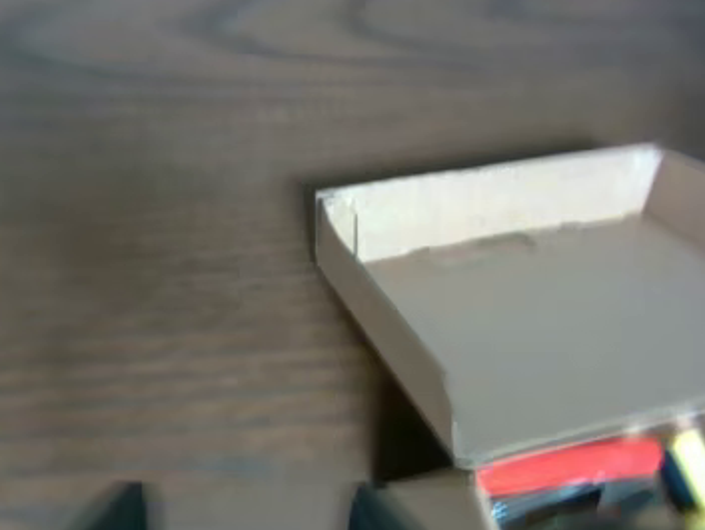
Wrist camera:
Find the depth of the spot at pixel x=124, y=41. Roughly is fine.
about 0.35 m
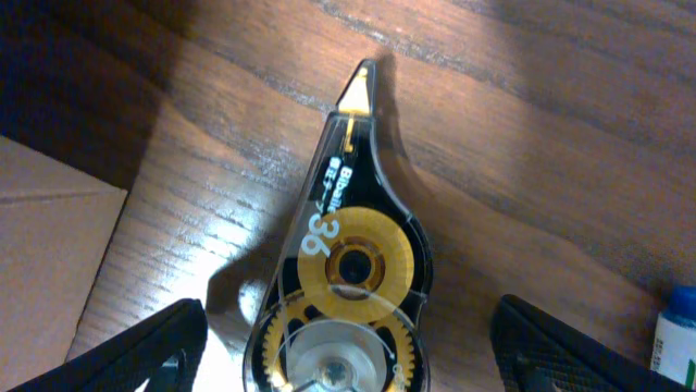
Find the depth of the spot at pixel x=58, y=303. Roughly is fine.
about 0.09 m
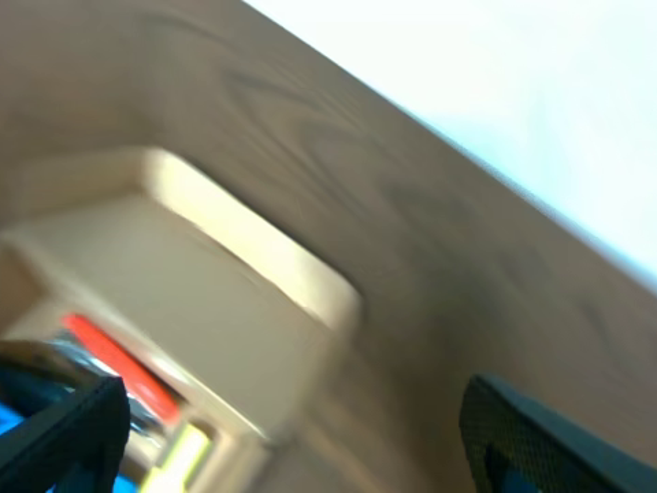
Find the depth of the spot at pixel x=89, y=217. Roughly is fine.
about 0.29 m
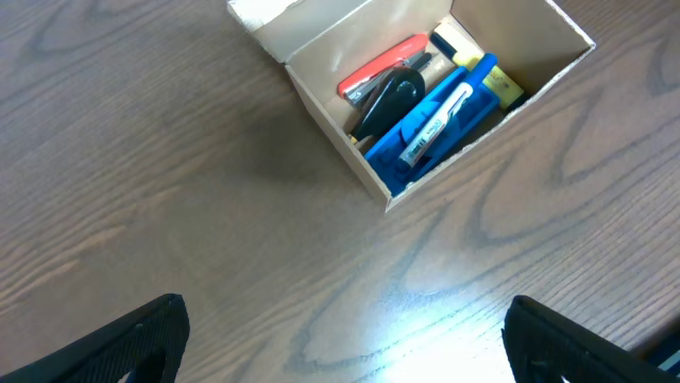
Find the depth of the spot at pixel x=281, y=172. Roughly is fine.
about 0.36 m
